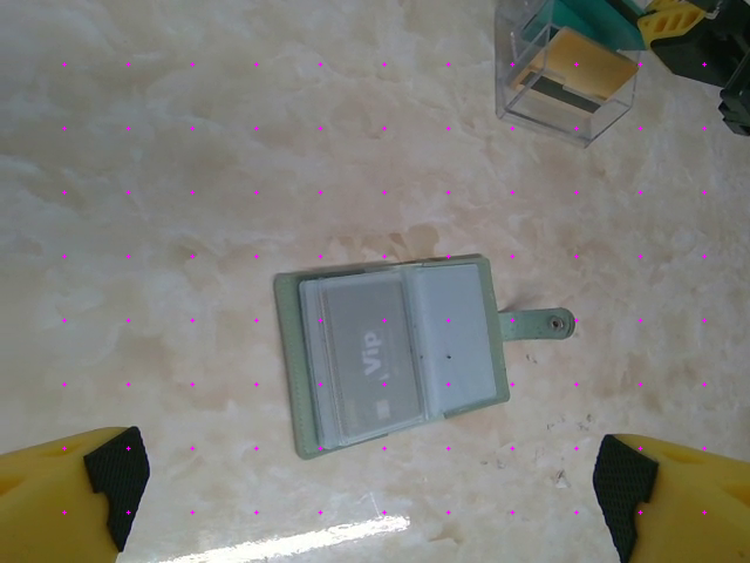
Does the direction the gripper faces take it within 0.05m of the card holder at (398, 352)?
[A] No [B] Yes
[A]
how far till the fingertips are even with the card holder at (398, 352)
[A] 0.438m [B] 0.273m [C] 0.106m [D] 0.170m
[D]
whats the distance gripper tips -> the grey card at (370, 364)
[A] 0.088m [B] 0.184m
[B]
